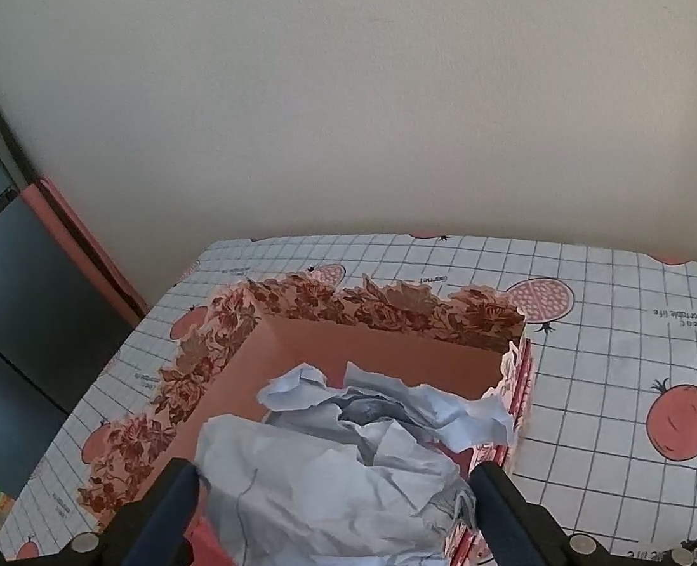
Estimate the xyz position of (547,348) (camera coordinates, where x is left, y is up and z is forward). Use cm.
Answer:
(-18.3, -5.3, 31.9)

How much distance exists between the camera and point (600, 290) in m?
0.340

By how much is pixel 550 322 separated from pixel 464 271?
0.132 meters

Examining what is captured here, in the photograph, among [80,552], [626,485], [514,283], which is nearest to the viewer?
[80,552]

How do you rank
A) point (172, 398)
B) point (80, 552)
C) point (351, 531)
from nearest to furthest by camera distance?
point (80, 552), point (351, 531), point (172, 398)

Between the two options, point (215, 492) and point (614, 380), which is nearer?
point (215, 492)

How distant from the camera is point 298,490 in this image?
8.7 centimetres

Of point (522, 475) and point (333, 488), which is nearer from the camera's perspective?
point (333, 488)

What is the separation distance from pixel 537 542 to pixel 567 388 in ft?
0.863

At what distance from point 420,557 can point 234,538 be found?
0.051 m

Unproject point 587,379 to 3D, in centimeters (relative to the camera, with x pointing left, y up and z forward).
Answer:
(-20.4, -7.2, 27.7)

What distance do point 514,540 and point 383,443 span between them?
45 mm

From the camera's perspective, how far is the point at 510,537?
0.234 feet

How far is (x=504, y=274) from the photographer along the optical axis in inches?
16.40

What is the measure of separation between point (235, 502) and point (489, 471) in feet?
0.224

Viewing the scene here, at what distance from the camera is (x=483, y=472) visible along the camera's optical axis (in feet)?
0.296

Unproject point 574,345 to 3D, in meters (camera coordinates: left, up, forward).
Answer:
(-0.206, -0.049, 0.308)

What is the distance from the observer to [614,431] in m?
0.232

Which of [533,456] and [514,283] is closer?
[533,456]

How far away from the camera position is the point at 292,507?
0.277ft

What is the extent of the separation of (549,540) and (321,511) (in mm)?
56

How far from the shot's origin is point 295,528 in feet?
0.266

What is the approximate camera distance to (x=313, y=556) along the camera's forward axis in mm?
79
